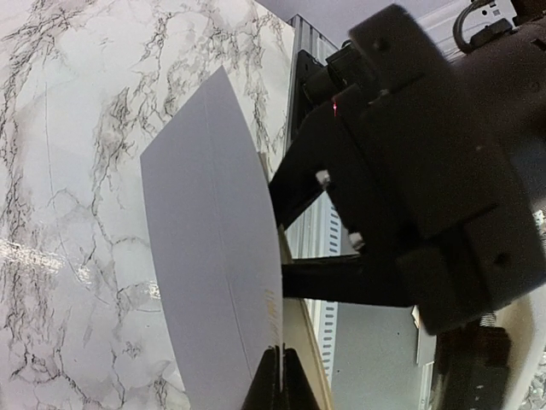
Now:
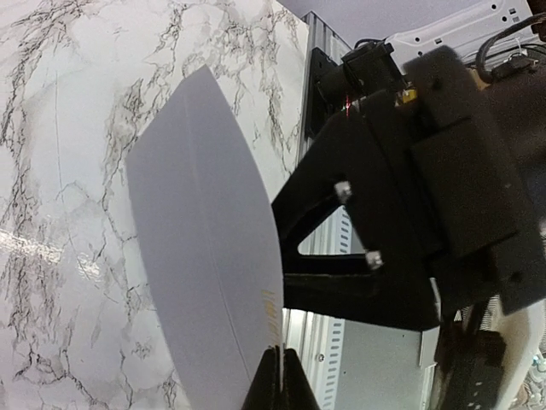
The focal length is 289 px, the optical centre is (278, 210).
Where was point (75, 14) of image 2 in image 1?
[63, 27]
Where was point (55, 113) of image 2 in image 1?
[45, 123]
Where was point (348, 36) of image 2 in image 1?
[335, 37]
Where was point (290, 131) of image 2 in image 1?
[276, 134]
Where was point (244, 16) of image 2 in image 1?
[228, 22]
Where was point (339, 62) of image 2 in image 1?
[325, 63]
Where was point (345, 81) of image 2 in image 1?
[329, 82]
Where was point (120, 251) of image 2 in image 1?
[110, 254]
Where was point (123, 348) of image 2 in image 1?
[114, 348]
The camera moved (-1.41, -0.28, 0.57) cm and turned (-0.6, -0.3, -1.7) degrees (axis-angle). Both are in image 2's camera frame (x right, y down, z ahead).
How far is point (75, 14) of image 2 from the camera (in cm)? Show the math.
Same point in image 1: (63, 27)
Lens distortion: too large to triangulate
Depth ~ 19.7 cm
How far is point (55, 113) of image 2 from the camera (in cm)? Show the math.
Same point in image 1: (45, 123)
Lens distortion: too large to triangulate
Depth ~ 18.5 cm
